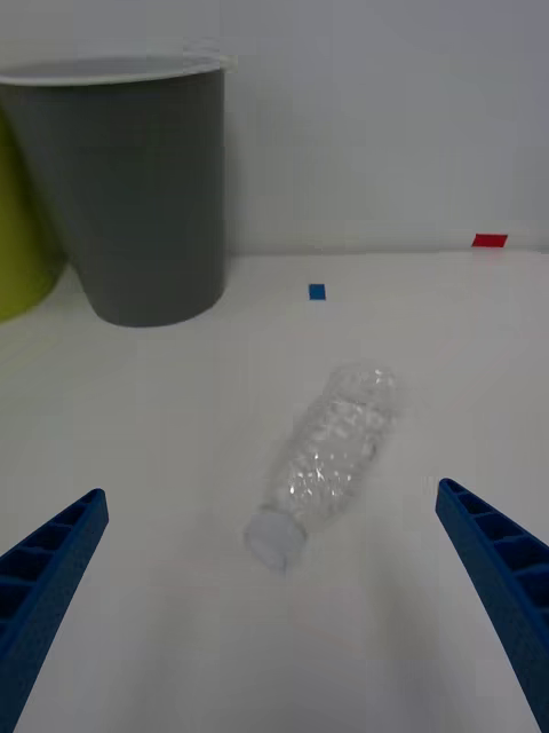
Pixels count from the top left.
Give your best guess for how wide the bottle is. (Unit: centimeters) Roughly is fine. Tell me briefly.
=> About 6 cm, judging by the image.
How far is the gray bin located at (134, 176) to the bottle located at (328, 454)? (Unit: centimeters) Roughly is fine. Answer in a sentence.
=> The distance is about 28 cm.
